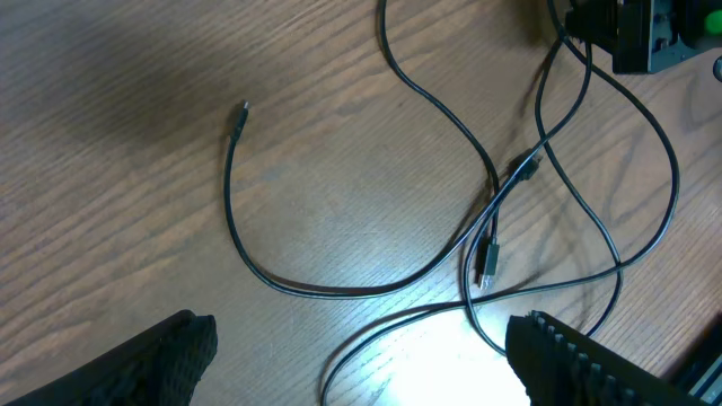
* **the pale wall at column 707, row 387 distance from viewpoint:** Not found
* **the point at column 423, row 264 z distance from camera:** 31.2 centimetres
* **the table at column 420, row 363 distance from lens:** 30.9 centimetres
